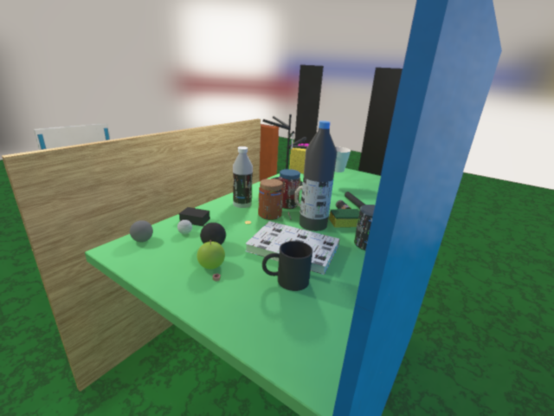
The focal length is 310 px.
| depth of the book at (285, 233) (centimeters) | 84.0 |
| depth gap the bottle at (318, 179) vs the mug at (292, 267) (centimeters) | 21.0 |
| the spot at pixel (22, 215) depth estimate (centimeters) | 92.9 |
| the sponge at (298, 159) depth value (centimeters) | 110.2 |
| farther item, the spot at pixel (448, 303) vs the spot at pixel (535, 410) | spot at pixel (448, 303) |
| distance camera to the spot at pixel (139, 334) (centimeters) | 144.6 |
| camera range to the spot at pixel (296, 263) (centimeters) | 63.1 |
